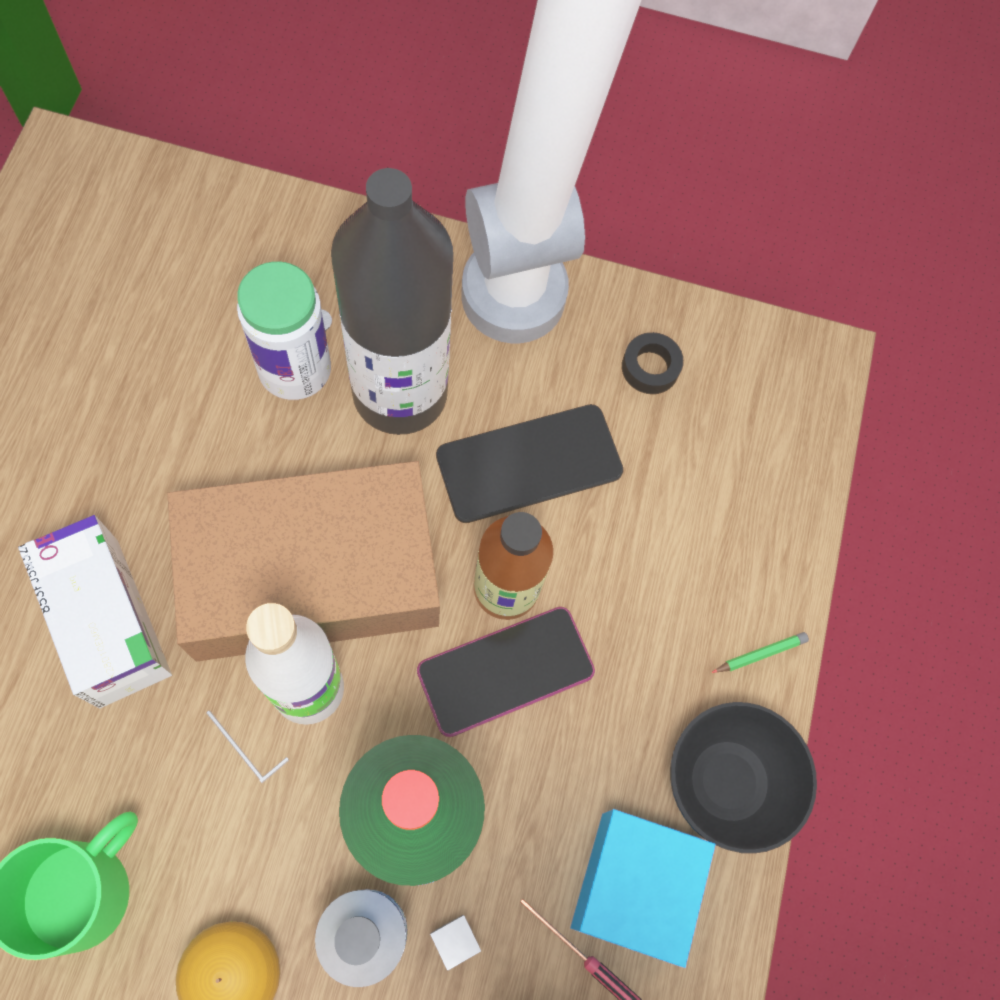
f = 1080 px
If I'm looking through this camera, how far away is the mug at column 64, row 893 (centimetres)? Answer in a sentence.

The camera is separated from the mug at column 64, row 893 by 83.7 cm.

The box at column 643, row 887 is how far from the camera (centimetres)? Answer in a sentence.

The distance between the lens and the box at column 643, row 887 is 81.3 cm.

How far from the camera would you say the bottle at column 395, row 306 is (centimetres)? Answer in a sentence.

The bottle at column 395, row 306 is at a depth of 76.7 cm.

What's the 3D distance the bottle at column 395, row 306 to the mug at column 64, row 893 (centimetres)? Answer in a sentence.

The mug at column 64, row 893 lies at a distance from the bottle at column 395, row 306 of about 51.8 cm.

Depth estimate for pixel column 304, row 377, please. Report lengths in centimetres. Answer in a sentence.

The estimated depth of pixel column 304, row 377 from the camera is 94.9 cm.

Would you say pixel column 342, row 522 lies more than 60 cm from where the camera is? Reply YES or NO.

YES

